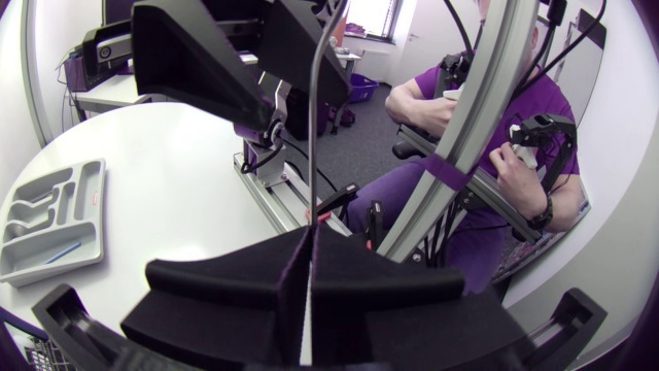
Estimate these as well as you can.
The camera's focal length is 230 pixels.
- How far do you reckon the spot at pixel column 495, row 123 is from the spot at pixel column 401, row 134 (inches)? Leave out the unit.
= 21.8
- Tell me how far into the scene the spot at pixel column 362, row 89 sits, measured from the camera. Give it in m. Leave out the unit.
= 2.678
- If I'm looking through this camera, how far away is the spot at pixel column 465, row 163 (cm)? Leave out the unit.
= 13.6
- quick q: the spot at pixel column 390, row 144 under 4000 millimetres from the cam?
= yep
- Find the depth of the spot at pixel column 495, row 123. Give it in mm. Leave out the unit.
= 115
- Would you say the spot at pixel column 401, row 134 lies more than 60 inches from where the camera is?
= nope
